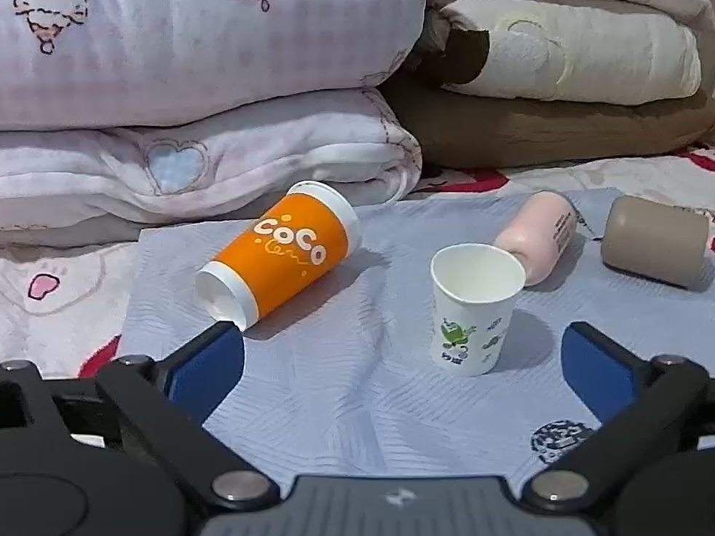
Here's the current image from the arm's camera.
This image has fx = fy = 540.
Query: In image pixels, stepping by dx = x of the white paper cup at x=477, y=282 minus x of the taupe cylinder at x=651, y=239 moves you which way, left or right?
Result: Left
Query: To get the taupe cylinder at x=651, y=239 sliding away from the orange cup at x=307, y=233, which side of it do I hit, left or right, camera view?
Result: Left
